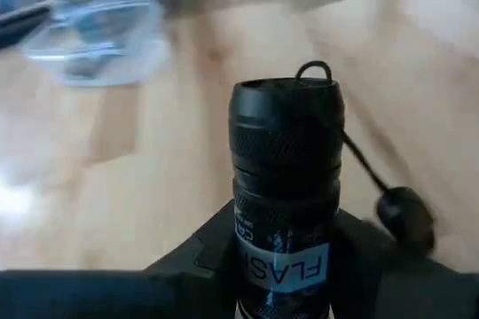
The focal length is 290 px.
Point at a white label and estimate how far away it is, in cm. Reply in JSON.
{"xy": [285, 273], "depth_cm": 7.2}
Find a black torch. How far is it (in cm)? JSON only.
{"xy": [286, 120], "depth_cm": 6.4}
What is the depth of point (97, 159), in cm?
23.3
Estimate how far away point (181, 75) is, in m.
0.29
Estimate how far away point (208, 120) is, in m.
0.23
